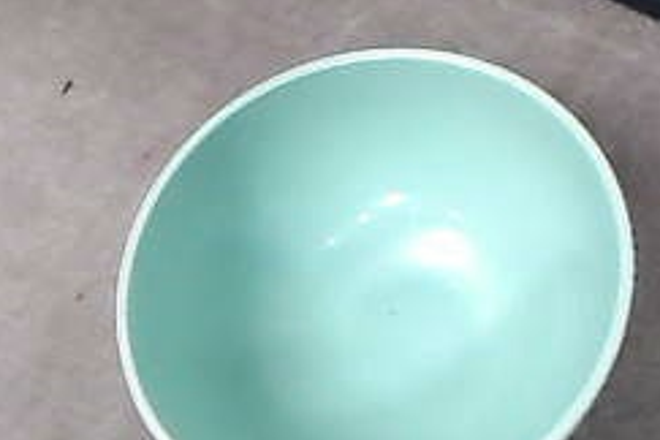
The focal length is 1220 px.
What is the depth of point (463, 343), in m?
0.322
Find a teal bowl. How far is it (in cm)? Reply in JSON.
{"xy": [373, 278], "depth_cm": 33.6}
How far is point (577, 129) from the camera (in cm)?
26.6
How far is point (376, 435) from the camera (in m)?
0.317
